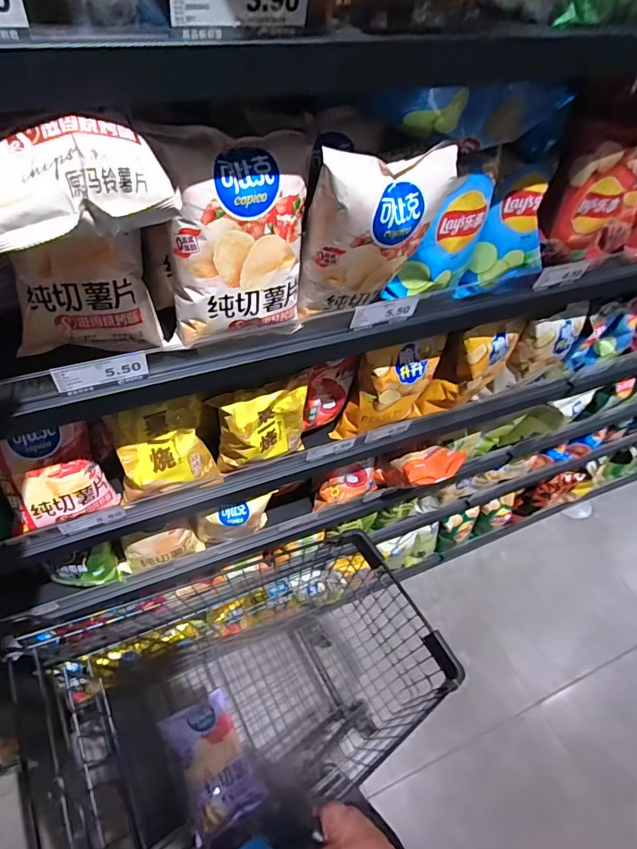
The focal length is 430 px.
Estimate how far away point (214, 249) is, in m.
0.385
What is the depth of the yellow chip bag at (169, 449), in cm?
61.7
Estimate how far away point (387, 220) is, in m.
0.417
